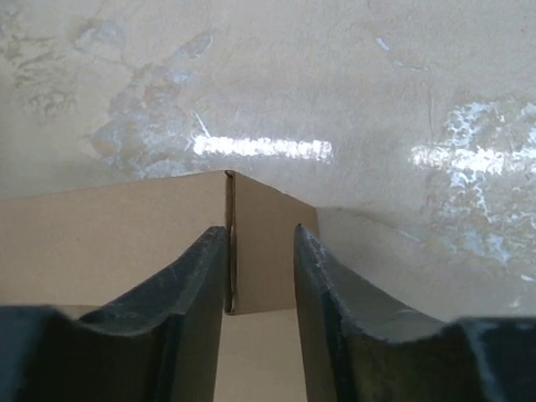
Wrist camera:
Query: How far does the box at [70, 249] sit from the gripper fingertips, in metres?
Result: about 0.09 m
